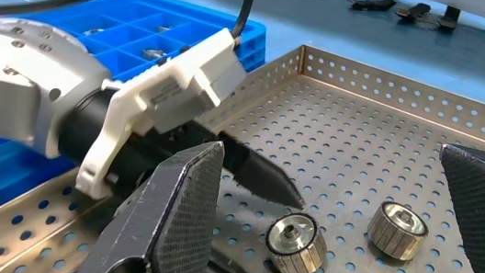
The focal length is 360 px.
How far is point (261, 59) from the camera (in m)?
0.426
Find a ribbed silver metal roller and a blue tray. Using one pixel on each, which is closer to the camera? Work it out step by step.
Ribbed silver metal roller: pixel (295, 241), depth ≈ 22.4 cm
Blue tray: pixel (117, 25), depth ≈ 47.0 cm
Depths: 22.4 < 47.0
Answer: ribbed silver metal roller
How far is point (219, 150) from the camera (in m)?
0.101
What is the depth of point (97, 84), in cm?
20.6
